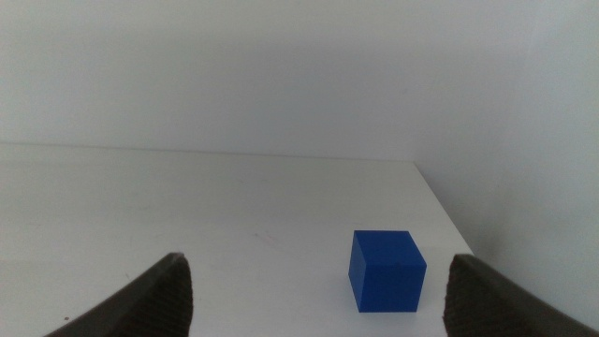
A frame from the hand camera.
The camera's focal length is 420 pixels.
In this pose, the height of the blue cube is 5.4 cm.
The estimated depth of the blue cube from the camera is 33.3 cm.
